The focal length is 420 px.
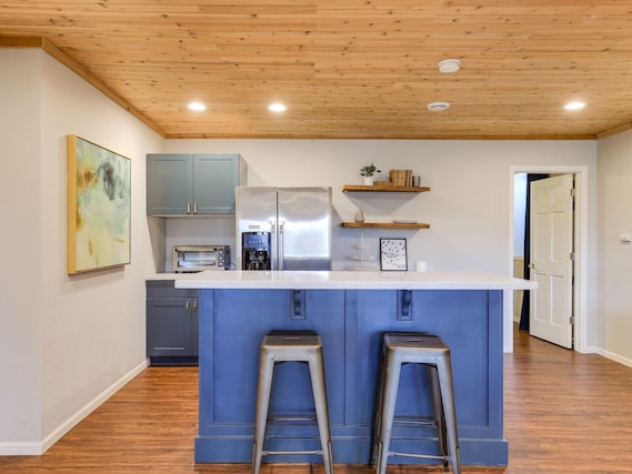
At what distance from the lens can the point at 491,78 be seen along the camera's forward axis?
2.99m

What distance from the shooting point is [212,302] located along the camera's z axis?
7.85ft

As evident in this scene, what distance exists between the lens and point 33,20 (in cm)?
216

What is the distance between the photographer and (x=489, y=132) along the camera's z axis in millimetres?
4588

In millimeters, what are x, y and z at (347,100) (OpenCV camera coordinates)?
(255, -1126, 3476)

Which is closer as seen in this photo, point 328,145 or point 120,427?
point 120,427

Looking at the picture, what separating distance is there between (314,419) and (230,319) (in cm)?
73

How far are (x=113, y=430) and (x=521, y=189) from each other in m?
6.05

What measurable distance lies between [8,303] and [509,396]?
11.7 feet

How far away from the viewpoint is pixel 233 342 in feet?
7.91

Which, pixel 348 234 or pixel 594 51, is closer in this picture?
pixel 594 51

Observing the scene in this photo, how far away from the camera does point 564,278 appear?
4.86m

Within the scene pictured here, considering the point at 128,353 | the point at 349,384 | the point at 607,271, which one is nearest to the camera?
the point at 349,384

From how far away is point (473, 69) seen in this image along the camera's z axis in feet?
9.30

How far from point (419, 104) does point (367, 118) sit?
0.56m

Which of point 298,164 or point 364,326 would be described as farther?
point 298,164

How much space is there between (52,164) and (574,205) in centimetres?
504

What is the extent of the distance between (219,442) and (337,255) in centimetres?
263

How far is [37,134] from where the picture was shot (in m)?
2.38

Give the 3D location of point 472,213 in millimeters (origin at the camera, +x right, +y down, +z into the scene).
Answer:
(1755, -262, 4769)

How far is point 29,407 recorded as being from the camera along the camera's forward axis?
7.80ft

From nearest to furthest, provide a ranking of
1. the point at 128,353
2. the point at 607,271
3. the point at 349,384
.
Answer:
the point at 349,384, the point at 128,353, the point at 607,271

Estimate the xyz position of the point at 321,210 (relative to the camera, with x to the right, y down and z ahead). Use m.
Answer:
(0.05, -0.25, 4.02)
